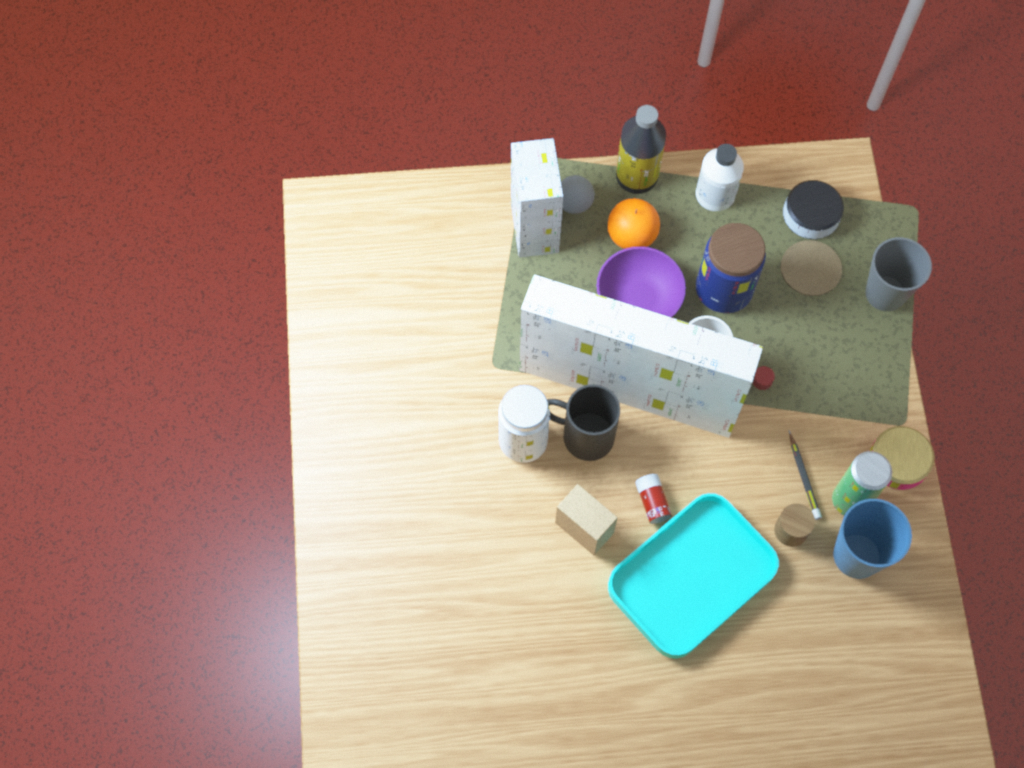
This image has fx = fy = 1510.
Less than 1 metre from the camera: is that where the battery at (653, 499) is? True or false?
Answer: False.
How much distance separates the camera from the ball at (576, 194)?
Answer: 2.20 metres.
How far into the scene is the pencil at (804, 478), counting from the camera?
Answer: 2.09 metres.
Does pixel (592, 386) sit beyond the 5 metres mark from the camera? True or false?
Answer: False.
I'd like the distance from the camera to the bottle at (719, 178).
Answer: 2.17 metres.
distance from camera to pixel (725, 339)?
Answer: 1.94 metres.
